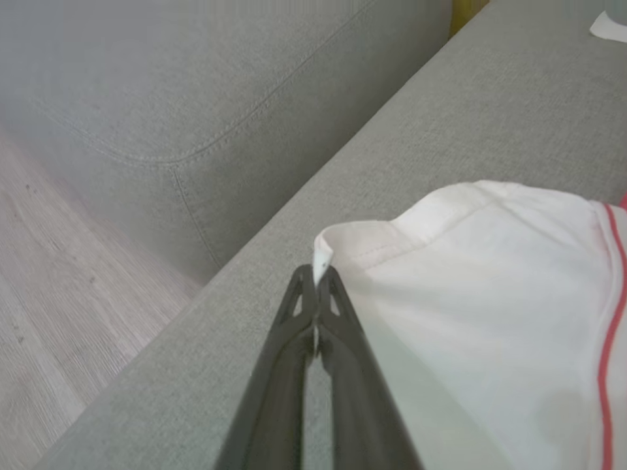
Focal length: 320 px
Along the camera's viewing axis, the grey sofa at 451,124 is 21.6 centimetres out.
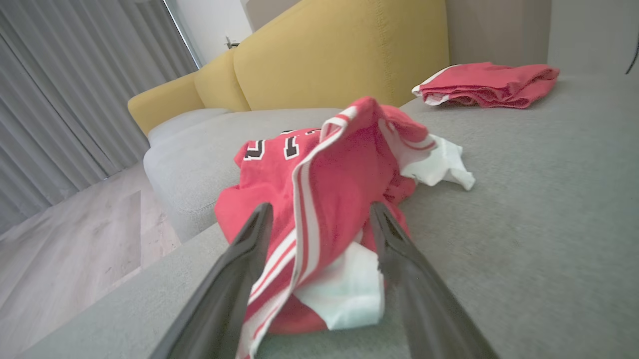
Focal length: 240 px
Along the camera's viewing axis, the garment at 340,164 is 14.3 centimetres out.
